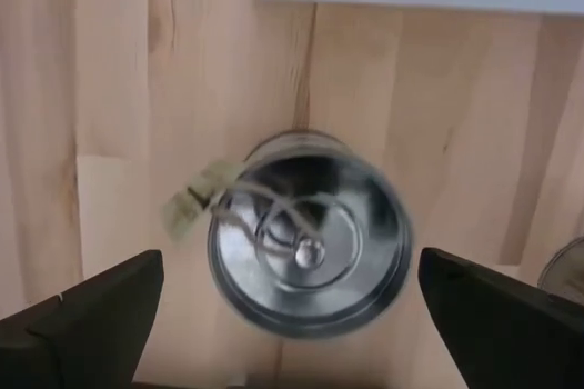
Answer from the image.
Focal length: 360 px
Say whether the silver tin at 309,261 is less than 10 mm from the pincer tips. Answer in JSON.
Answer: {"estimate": false}
